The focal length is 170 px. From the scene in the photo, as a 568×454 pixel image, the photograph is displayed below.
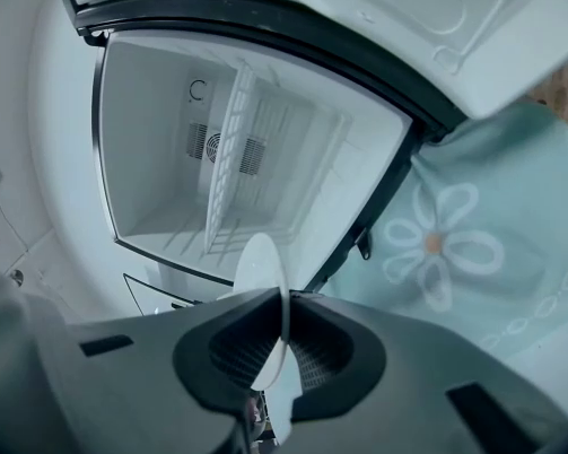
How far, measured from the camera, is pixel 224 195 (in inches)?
13.23

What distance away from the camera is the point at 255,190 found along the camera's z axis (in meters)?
0.43

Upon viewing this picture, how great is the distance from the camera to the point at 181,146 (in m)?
0.36

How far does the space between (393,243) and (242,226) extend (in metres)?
0.35

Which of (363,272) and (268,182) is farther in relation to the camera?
(268,182)

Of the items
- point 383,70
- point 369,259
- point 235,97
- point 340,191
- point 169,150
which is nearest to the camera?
point 383,70

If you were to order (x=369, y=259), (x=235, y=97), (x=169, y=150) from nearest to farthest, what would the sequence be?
1. (x=235, y=97)
2. (x=369, y=259)
3. (x=169, y=150)

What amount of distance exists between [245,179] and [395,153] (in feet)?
1.11

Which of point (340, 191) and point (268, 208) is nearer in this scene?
point (340, 191)

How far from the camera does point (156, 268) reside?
1.09 meters

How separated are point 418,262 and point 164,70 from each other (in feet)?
1.60

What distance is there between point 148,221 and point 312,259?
37.3 cm

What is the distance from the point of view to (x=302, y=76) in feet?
0.50

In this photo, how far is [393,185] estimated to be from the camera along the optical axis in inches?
8.28

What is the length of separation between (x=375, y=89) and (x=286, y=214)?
1.197ft

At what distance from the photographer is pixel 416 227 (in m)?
0.17

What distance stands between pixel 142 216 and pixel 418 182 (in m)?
0.52

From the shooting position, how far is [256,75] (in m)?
0.21

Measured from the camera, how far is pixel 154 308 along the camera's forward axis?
119.0 cm

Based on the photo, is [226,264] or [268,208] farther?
[268,208]

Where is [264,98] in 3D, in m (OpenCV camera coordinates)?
(-0.041, -0.269, 0.299)

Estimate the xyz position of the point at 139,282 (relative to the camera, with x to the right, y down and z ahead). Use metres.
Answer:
(-0.999, 0.417, 0.968)

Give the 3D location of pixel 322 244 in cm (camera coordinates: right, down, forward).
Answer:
(6.9, 3.2, 30.6)
